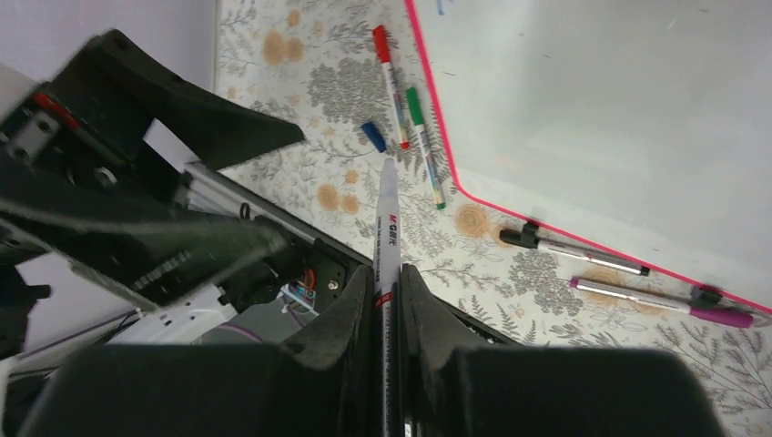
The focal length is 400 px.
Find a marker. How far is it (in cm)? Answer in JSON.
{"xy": [413, 104], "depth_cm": 44.5}
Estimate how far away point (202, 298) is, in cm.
48.1
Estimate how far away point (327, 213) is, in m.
0.57
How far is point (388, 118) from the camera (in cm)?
47.6
